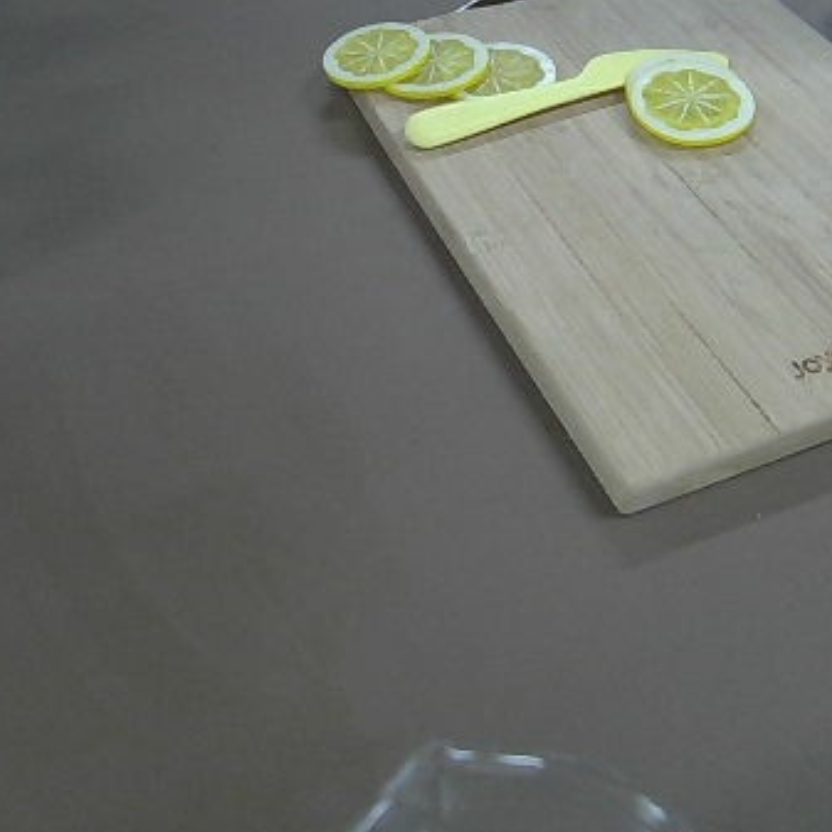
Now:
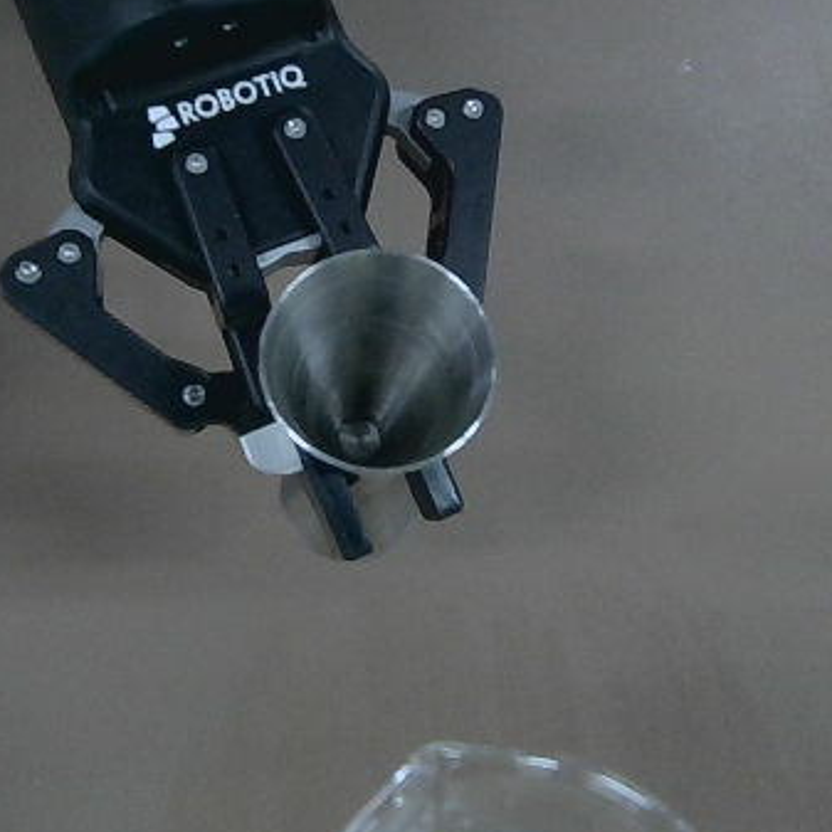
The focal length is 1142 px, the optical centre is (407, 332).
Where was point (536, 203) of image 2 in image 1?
[18, 94]
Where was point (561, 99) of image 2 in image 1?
[38, 28]
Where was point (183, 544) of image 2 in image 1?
out of view
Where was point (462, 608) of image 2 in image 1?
out of view
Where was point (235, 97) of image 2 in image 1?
out of view
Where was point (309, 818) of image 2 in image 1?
out of view
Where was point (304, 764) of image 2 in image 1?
out of view
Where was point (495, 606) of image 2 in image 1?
out of view
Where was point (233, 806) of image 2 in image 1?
out of view
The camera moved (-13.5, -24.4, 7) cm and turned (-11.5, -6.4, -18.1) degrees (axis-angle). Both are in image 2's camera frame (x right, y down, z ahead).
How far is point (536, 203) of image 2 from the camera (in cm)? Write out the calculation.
Match in image 1: (18, 94)
Lens distortion: small
Corrected for the turn = (18, 94) rotated by (11.5, 6.4, 18.1) degrees = (264, -242)
Shift in y = -242 - 203 = -445 px
Pixels from centre = -242 - 332 = -574 px
Depth = (focal length · move down - pixels from centre · move ahead) / shift = (1142 · (-24.4) - (-574) · 7) / (-445) = (-27864.8 - (-4018)) / (-445) = -23846.8 / (-445) = 53.6 cm
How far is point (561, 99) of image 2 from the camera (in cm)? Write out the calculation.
Match in image 1: (38, 28)
Lens distortion: small
Corrected for the turn = (38, 28) rotated by (11.5, 6.4, 18.1) degrees = (303, -309)
Shift in y = -309 - 99 = -408 px
Pixels from centre = -309 - 332 = -641 px
Depth = (focal length · move down - pixels from centre · move ahead) / shift = (1142 · (-24.4) - (-641) · 7) / (-408) = (-27864.8 - (-4487)) / (-408) = -23377.8 / (-408) = 57.3 cm
